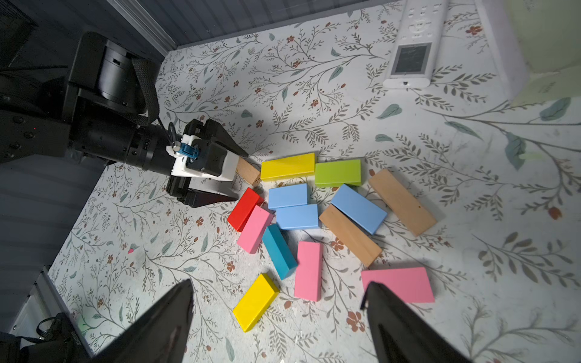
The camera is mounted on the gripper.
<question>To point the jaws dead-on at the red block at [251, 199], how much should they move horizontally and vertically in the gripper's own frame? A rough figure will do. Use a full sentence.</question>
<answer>The sideways and vertical offset from the gripper's axis to the red block at [251, 199] is 5cm to the left and 8cm down.</answer>
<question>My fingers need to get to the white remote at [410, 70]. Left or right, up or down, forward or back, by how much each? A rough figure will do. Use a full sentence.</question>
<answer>The arm brings its fingertips to the white remote by translating the gripper 17cm to the right, 9cm up and 24cm forward.</answer>
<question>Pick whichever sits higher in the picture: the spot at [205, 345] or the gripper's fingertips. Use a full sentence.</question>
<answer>In the picture, the gripper's fingertips appear higher than the spot at [205, 345].</answer>
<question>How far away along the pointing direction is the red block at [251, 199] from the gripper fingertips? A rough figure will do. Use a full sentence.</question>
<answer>The axial distance from the jaws to the red block at [251, 199] is 21cm.</answer>
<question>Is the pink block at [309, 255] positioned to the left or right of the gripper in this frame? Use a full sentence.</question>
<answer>With the gripper as reference, the pink block at [309, 255] sits to the right.</answer>
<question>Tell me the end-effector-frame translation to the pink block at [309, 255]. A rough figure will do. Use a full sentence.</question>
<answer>The fingertips will meet the pink block at [309, 255] after a gripper-frame move of 3cm to the right, 10cm down and 12cm forward.</answer>
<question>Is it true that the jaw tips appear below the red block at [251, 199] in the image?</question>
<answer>Yes.</answer>
